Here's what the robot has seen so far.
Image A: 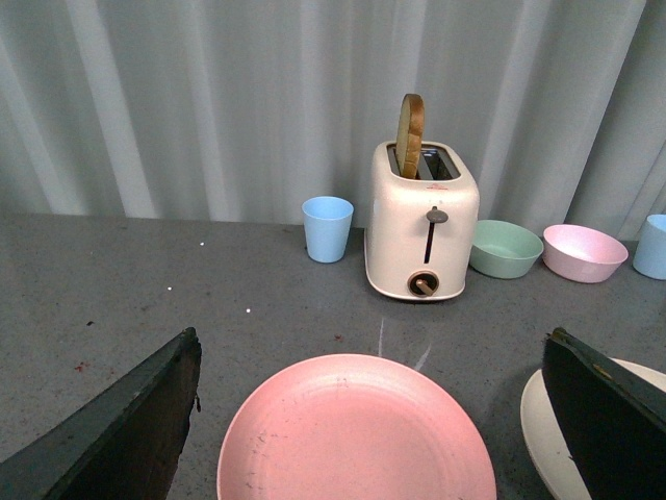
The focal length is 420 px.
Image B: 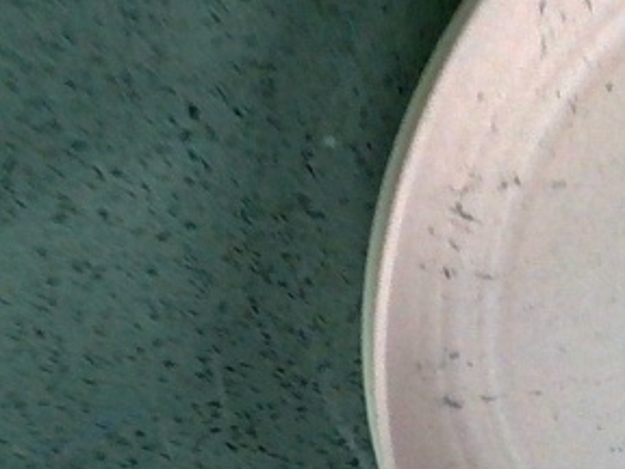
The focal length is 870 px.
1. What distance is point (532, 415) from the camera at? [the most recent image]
7.9 inches
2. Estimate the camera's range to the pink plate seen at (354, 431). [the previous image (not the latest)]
15.7 inches
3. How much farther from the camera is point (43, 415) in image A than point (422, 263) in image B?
8.7 inches
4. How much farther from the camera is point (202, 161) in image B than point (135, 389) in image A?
4.6 inches
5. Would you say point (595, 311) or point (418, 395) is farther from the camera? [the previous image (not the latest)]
point (595, 311)
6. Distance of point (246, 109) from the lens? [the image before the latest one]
26.3 inches
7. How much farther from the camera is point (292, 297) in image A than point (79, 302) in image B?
15.0 inches
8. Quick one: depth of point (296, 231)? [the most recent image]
7.7 inches
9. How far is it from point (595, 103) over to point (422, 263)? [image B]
2.1 inches
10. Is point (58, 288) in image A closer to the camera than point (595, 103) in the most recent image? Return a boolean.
false
